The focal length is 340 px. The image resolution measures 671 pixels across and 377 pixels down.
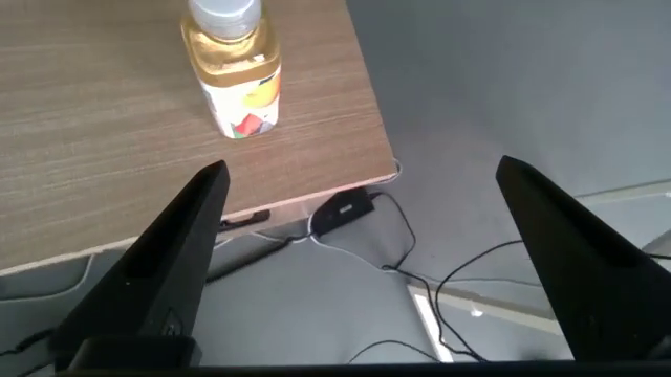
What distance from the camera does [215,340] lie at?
973 mm

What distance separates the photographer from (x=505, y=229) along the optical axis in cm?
122.2

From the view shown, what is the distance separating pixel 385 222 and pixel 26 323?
99.7 cm

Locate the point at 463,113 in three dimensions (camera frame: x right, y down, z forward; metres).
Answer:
(0.468, -0.262, 1.234)

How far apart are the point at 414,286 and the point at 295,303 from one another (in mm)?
386

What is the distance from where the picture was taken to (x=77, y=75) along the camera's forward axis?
13.40 inches

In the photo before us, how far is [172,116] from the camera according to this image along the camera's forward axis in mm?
353

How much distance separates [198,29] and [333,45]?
21.6 cm

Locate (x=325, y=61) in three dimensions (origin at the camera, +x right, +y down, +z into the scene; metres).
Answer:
(-0.010, -0.144, 0.394)

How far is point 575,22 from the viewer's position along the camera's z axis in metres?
1.38

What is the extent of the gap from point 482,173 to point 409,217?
328 millimetres

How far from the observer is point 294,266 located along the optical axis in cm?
105.0

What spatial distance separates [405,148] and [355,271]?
446 millimetres

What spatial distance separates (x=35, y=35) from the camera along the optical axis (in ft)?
1.11

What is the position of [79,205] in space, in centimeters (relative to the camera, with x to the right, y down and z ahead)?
(-24.2, 1.9, 32.3)

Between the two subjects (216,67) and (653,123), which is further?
(653,123)

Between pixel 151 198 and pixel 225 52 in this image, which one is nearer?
pixel 225 52

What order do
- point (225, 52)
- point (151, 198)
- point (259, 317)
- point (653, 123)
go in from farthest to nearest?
point (653, 123) > point (259, 317) > point (151, 198) > point (225, 52)

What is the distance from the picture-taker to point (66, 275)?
0.88m

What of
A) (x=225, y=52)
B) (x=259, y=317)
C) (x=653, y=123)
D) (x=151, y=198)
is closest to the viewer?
(x=225, y=52)

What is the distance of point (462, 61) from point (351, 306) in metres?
0.95

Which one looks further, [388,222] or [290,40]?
[388,222]

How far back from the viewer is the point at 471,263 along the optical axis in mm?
1178
